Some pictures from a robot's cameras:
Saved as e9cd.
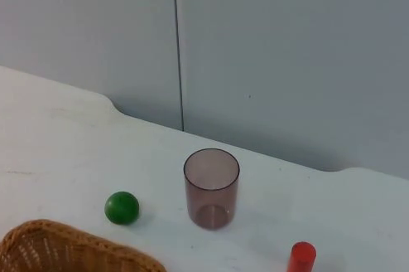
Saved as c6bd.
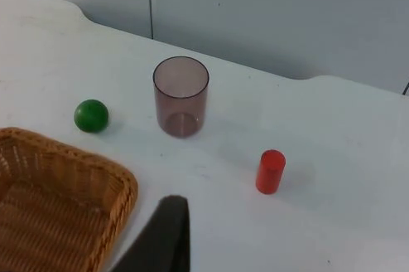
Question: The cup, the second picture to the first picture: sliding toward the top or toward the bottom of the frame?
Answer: toward the bottom

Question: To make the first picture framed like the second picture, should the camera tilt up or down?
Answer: down

